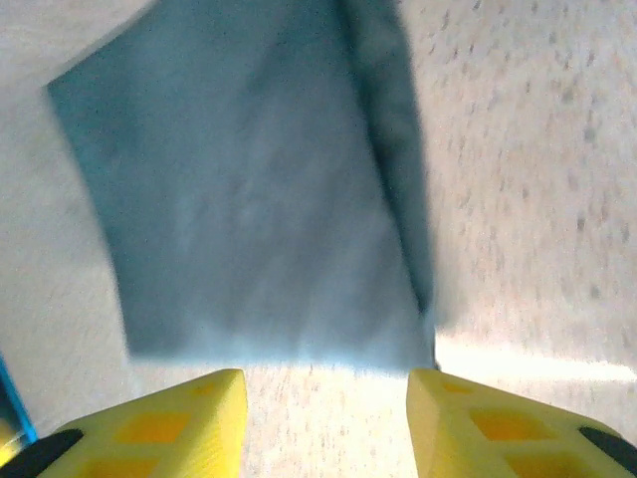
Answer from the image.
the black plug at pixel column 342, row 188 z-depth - not in the image
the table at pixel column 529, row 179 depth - 16.7 cm
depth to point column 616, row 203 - 15.5 cm
